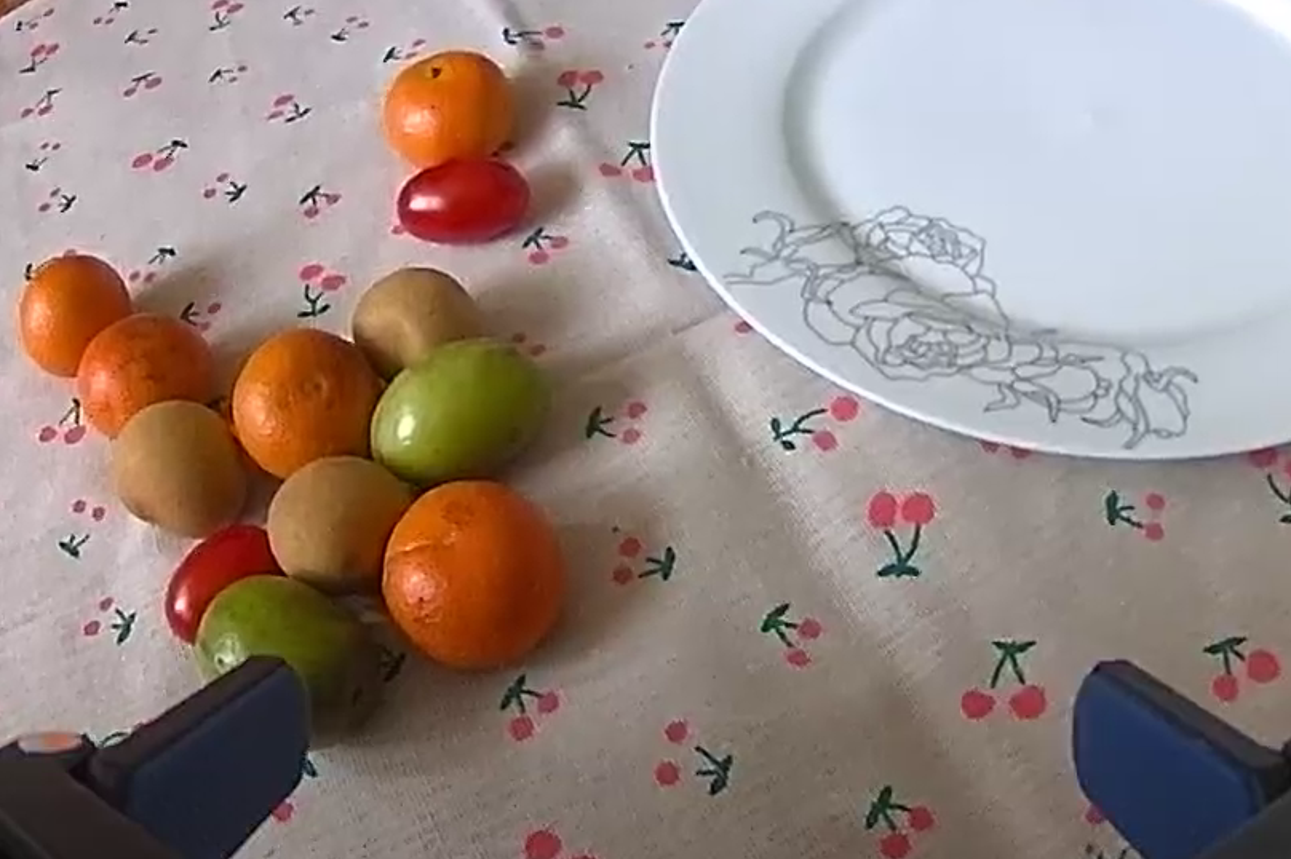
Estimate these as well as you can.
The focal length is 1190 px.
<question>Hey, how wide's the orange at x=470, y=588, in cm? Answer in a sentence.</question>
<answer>To fit around the orange at x=470, y=588, the fingers should spread 3.2 cm.</answer>
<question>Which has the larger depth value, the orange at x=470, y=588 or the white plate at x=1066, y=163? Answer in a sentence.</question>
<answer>Given the orange at x=470, y=588 and the white plate at x=1066, y=163, the farther one from the lens is the white plate.</answer>
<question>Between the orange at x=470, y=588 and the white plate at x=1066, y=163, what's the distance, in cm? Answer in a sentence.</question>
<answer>A straight line from the orange at x=470, y=588 to the white plate at x=1066, y=163 would be 16.3 cm long.</answer>
